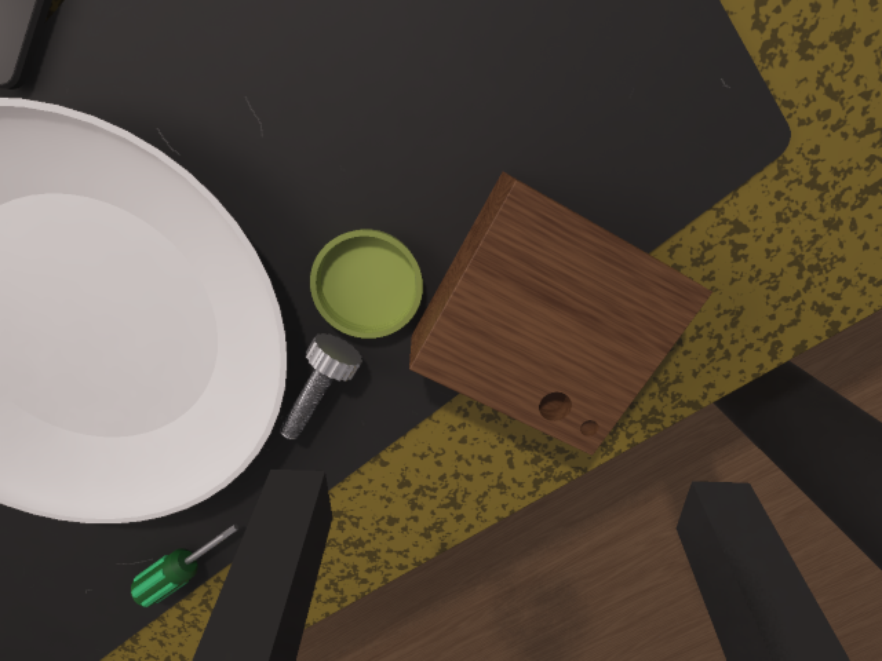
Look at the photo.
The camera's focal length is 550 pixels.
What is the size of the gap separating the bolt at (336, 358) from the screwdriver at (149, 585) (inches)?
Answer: Around 3.1 in.
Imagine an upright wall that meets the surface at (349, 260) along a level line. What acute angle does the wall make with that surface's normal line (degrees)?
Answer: Around 0 degrees.
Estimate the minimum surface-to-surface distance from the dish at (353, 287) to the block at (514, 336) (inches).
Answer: Around 0.2 in.
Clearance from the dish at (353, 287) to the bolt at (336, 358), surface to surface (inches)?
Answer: Around 0.3 in.
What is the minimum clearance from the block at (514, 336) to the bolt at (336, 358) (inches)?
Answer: Around 1.1 in.
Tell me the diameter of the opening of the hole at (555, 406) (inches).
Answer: Around 0.7 in.
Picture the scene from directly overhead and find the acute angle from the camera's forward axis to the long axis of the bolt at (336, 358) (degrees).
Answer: Around 35 degrees.
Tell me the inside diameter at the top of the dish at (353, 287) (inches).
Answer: Around 2.1 in.
